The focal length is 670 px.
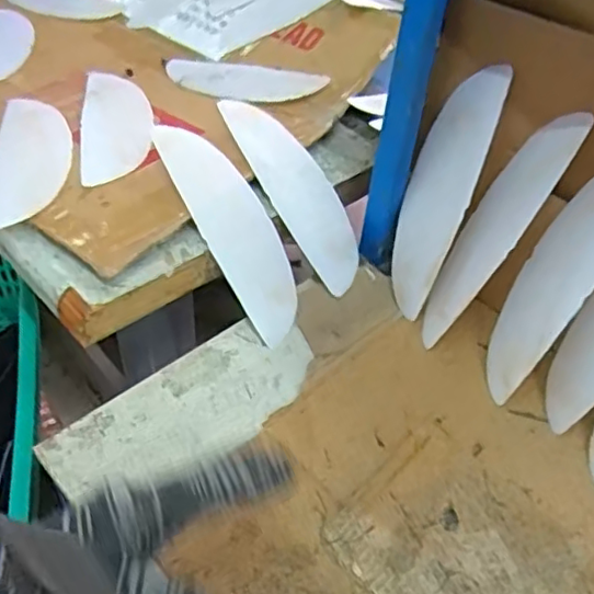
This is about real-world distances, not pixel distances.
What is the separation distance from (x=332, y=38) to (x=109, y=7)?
306mm

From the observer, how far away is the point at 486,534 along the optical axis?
488 millimetres

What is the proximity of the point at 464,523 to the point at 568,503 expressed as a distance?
9.0cm

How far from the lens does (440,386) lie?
58.7 centimetres

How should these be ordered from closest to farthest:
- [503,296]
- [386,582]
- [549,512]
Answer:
[386,582] < [549,512] < [503,296]

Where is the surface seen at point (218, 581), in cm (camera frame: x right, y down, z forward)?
(-5.4, 19.5, 45.1)

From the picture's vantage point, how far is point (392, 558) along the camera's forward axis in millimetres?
472

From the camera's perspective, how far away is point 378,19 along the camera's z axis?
0.80 metres

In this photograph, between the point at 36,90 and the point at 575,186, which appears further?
the point at 36,90

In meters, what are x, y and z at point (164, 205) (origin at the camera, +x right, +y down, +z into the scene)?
(-0.121, -0.083, 0.620)

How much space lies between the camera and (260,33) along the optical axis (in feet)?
2.78

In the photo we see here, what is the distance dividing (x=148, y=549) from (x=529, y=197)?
40.2 cm

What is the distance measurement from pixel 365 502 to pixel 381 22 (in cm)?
56.1

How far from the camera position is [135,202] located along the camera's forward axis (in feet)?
2.05

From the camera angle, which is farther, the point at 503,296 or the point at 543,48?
the point at 503,296

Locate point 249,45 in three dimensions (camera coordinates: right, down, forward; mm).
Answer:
(-57, -300, 822)

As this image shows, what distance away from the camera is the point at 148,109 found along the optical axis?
75.6cm

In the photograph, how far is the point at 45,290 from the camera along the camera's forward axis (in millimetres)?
583

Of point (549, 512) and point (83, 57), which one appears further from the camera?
point (83, 57)

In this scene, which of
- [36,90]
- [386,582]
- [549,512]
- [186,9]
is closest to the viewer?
[386,582]

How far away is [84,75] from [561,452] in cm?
64.9

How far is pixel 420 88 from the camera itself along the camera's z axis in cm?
57.1

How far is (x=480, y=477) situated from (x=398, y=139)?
29.8cm
